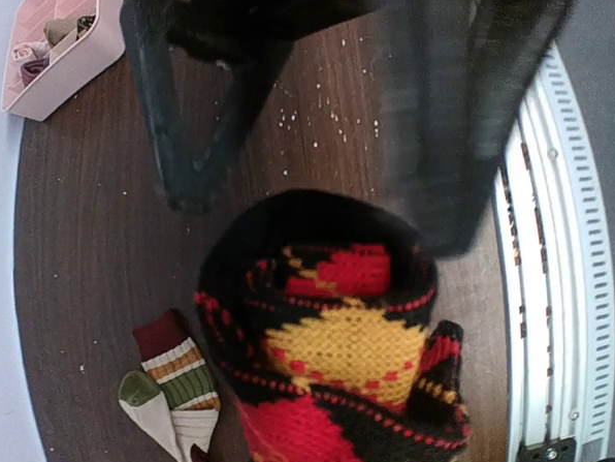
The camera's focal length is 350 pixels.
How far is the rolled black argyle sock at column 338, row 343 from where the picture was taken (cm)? 5.6 cm.
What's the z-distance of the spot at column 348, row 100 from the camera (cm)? 34.5 cm.
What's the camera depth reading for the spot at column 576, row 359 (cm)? 26.2 cm.
